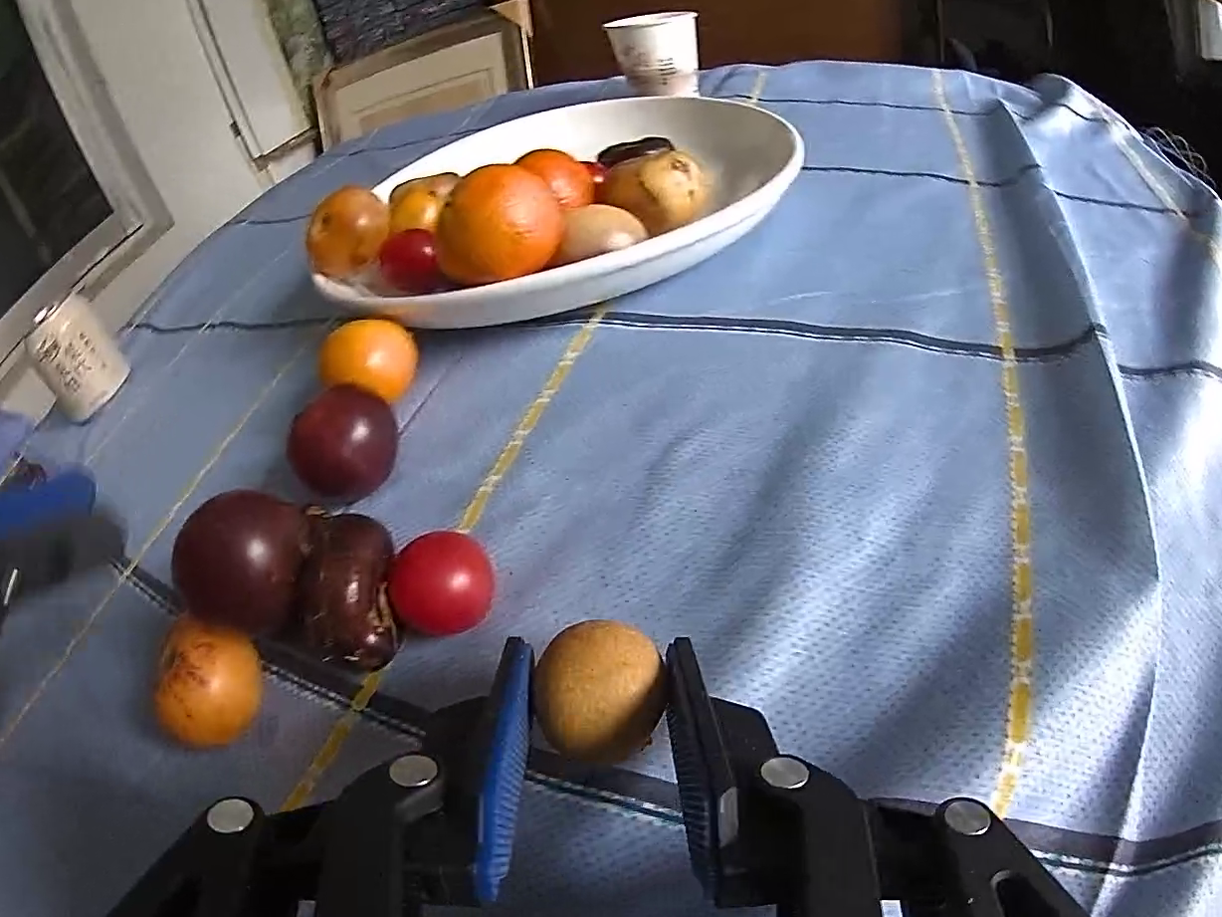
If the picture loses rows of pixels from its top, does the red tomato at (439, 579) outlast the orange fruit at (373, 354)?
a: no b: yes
b
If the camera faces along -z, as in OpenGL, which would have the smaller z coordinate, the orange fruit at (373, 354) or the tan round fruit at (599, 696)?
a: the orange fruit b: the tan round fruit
a
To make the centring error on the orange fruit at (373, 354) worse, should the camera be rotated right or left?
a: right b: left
a
